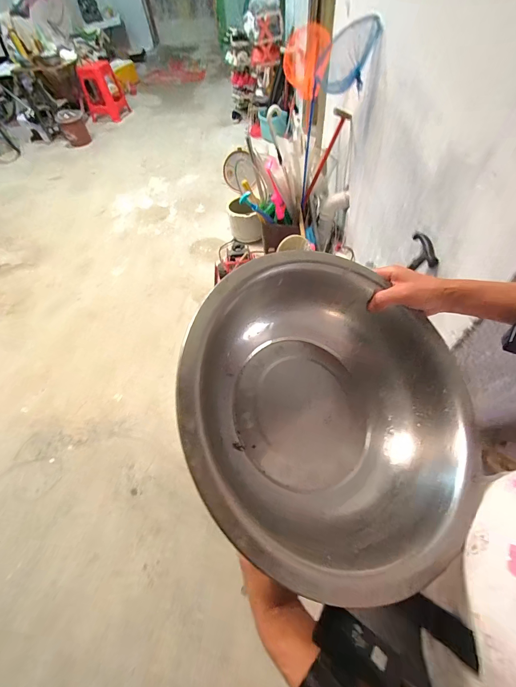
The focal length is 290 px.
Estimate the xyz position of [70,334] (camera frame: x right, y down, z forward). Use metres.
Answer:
(-1.036, -0.050, 1.626)

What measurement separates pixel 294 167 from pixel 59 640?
1.989 metres

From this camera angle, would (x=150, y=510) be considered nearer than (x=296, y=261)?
No

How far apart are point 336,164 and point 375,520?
174.5cm

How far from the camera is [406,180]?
892 mm

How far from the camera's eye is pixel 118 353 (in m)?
1.566

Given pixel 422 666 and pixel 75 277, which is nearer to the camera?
pixel 422 666

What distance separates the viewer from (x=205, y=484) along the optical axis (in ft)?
0.767

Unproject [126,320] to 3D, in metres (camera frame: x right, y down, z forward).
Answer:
(-0.771, -0.137, 1.717)

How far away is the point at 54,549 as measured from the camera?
41.97 inches

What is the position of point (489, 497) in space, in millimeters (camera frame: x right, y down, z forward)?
(259, 172, 328)

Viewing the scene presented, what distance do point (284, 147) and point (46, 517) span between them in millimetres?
1824

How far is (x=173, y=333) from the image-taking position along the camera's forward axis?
1649 millimetres

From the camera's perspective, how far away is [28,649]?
898mm

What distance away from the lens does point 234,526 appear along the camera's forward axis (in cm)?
23.1

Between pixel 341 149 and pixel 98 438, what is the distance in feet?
5.924

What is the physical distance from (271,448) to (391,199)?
99.8cm

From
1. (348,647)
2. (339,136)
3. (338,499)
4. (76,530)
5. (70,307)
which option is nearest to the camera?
(348,647)

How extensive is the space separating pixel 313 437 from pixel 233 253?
1318mm

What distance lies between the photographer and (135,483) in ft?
3.905

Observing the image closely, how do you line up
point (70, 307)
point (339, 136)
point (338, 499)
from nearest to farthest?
point (338, 499), point (339, 136), point (70, 307)

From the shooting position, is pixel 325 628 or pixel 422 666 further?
pixel 422 666

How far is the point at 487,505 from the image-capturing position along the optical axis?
0.320 metres
